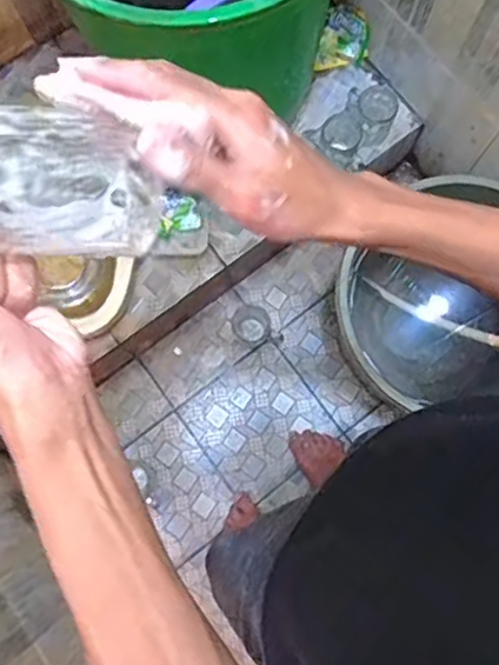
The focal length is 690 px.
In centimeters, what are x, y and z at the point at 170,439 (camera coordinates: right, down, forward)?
(-16.2, 21.5, 146.8)

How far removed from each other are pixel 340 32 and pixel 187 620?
125.7 cm

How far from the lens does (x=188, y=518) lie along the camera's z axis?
1.452m

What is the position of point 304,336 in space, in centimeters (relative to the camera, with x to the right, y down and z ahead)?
(11.7, 0.5, 147.4)

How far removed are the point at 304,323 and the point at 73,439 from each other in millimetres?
1149

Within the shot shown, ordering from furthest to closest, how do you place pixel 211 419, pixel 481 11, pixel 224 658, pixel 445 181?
pixel 211 419 → pixel 445 181 → pixel 481 11 → pixel 224 658

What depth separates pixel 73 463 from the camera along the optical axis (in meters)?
0.346

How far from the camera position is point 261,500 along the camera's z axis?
1.441 meters

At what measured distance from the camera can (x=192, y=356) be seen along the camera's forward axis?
147.9cm

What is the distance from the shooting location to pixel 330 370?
148.5 centimetres

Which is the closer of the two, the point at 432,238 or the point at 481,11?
the point at 432,238

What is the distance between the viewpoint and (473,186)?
1128 millimetres

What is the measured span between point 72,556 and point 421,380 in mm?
1130

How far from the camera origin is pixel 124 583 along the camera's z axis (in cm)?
35.1

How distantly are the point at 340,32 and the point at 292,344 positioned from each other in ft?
2.146

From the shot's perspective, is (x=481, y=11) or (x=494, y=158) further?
(x=494, y=158)

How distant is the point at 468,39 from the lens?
1.056 meters

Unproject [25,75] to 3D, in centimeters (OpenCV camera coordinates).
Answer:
(-45.9, -52.6, 138.4)

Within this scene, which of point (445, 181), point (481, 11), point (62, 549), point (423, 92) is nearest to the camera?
point (62, 549)

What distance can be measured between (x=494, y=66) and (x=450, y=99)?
175 mm

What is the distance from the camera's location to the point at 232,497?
1459mm

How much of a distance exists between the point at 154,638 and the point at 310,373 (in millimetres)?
1148
